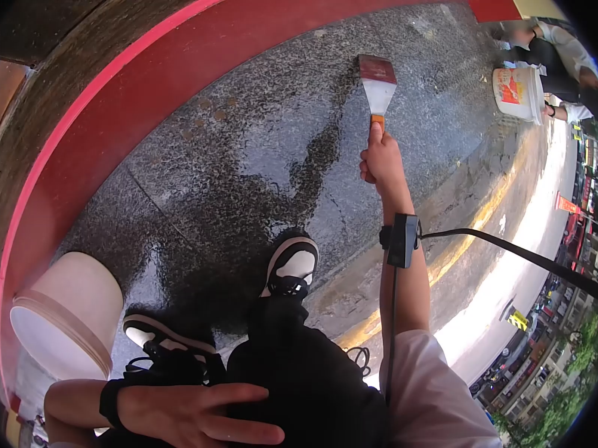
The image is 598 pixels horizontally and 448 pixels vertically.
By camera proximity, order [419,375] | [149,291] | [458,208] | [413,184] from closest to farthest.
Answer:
[419,375], [149,291], [413,184], [458,208]

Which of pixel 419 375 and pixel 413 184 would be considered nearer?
pixel 419 375

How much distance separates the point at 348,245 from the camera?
54.4 cm

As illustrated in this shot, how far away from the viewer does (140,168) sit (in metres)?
0.33

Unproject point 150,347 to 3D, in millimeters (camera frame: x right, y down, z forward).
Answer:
(-343, 292, 396)

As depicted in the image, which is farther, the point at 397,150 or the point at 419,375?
the point at 397,150

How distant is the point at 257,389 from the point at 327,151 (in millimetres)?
417

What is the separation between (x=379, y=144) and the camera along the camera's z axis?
322mm

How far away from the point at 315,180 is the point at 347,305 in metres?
0.57

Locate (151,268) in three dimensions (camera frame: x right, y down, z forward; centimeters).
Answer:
(-30.8, 9.4, 40.3)

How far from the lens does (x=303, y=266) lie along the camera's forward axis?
1.486 ft

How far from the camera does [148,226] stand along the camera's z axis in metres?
0.38

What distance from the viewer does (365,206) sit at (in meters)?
0.52

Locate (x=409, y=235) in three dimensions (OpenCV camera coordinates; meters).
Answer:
(0.138, 0.014, 0.262)

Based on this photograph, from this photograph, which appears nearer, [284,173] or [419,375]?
[419,375]

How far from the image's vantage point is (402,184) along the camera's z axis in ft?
1.01

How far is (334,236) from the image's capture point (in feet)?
1.71

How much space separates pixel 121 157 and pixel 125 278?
263 millimetres

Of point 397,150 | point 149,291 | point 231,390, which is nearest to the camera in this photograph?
point 231,390

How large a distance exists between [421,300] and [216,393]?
0.917 feet

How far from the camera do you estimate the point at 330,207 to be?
490mm

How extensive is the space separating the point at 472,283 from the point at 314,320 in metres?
1.14

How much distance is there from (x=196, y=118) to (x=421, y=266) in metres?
0.43
